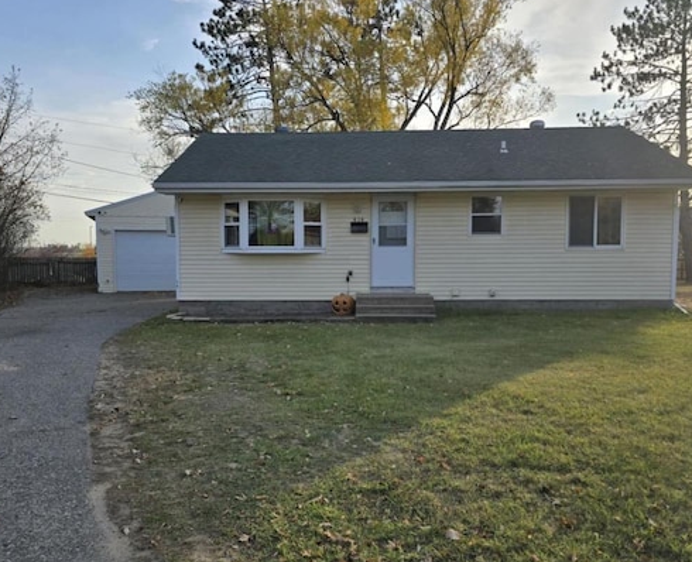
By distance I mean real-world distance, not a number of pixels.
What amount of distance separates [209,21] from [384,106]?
876 cm

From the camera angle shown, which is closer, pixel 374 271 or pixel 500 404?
pixel 500 404

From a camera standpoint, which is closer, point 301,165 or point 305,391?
point 305,391

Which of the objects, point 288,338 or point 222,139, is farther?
point 222,139

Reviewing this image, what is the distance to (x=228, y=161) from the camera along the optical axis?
1326 centimetres

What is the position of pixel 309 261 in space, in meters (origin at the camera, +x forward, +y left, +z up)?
(12.60, 0.81, 0.41)

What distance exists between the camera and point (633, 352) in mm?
8039

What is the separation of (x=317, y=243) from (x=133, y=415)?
7.76 metres

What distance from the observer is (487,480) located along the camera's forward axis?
12.1 ft

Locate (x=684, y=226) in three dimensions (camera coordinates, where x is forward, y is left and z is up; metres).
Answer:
(22.39, -12.86, 2.05)

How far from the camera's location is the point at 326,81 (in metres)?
23.9

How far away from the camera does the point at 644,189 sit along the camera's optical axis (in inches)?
487

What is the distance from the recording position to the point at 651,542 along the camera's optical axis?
9.56 feet

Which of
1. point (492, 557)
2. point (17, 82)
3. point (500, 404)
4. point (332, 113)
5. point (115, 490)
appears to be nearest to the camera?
point (492, 557)

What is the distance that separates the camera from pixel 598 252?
41.5 ft

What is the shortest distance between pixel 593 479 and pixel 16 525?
3514 millimetres

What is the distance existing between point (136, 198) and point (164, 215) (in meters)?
1.10

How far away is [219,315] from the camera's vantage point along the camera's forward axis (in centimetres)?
1245

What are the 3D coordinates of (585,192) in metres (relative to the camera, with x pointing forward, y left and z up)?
(12.51, -5.11, 1.88)

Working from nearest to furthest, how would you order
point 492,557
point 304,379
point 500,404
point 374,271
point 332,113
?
point 492,557 → point 500,404 → point 304,379 → point 374,271 → point 332,113

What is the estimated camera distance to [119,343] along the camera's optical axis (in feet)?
30.0

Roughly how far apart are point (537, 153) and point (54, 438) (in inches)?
476

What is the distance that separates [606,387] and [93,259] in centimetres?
2173
